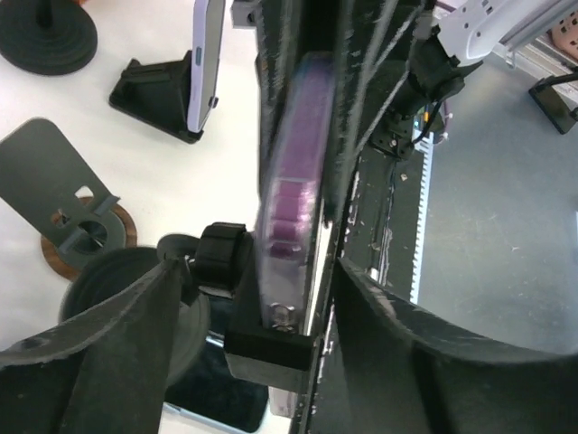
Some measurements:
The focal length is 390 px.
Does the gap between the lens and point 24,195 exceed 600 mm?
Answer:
No.
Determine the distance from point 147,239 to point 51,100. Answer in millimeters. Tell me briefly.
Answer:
194 mm or so.
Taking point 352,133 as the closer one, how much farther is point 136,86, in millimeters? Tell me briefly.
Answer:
It's 347 mm deeper.
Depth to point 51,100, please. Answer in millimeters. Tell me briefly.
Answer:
It's roughly 424 mm from the lens.
